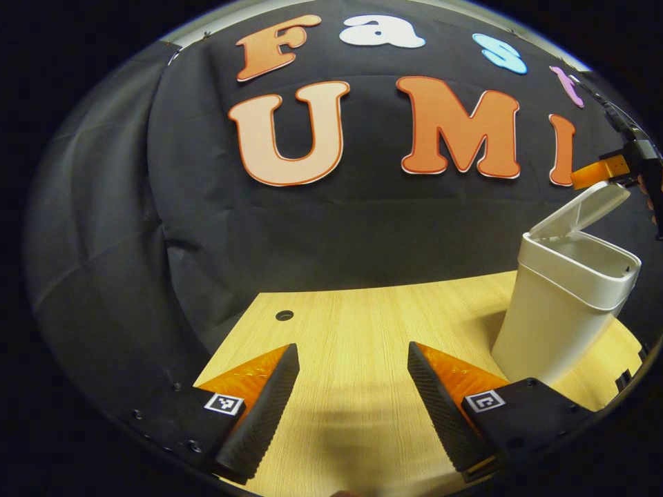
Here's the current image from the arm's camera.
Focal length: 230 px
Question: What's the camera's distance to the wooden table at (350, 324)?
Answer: Approximately 54.3 cm.

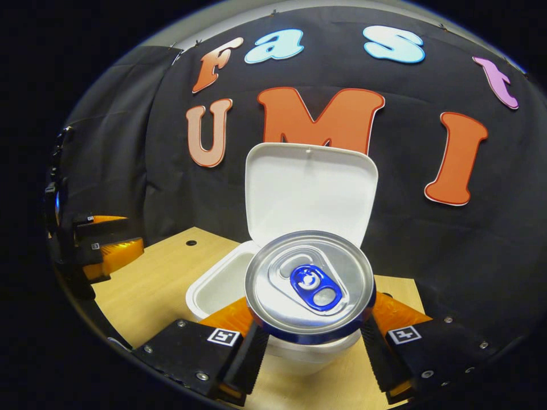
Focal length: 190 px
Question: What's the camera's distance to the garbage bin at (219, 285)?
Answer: Approximately 23.5 cm.

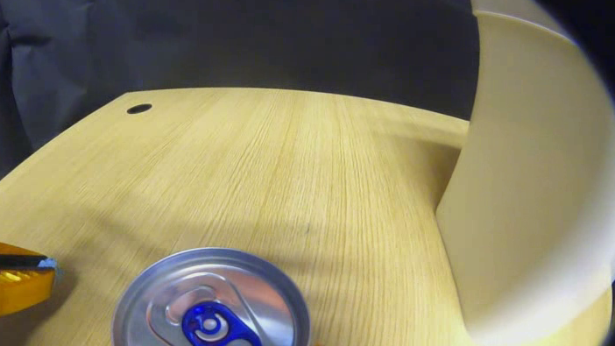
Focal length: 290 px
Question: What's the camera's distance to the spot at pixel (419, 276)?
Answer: Approximately 22.0 cm.

